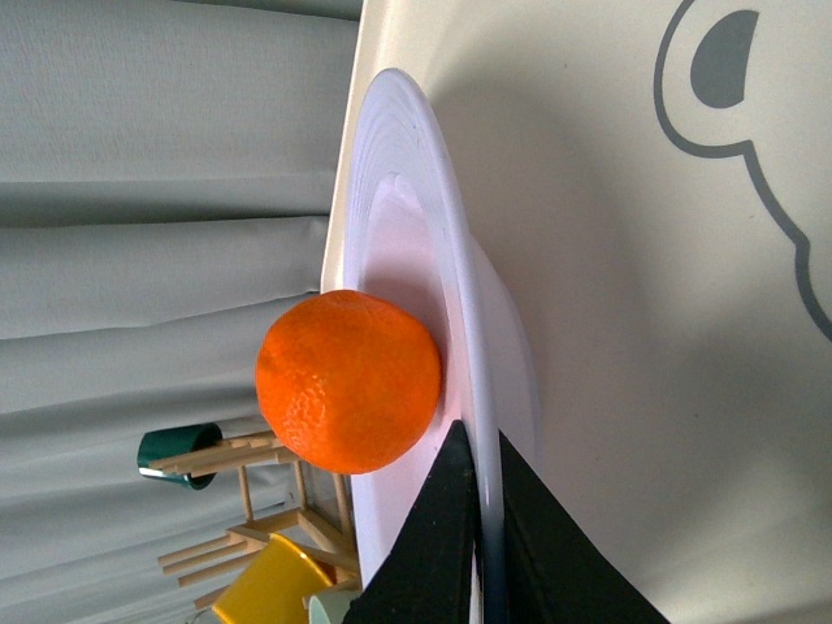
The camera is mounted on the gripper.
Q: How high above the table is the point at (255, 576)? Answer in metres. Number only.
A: 0.079
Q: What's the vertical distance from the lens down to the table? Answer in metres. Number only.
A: 0.089
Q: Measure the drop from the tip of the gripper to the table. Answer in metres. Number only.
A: 0.047
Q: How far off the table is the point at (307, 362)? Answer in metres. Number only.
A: 0.063
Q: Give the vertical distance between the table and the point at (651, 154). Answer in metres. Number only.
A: 0.000
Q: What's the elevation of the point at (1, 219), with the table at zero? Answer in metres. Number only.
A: 0.188
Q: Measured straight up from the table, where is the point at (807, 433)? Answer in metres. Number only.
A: 0.000
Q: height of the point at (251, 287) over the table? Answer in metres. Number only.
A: 0.050
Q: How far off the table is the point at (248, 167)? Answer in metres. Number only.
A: 0.051
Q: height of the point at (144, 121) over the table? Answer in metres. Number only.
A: 0.101
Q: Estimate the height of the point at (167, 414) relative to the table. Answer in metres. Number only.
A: 0.136
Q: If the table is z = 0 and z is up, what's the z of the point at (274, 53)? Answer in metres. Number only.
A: 0.037
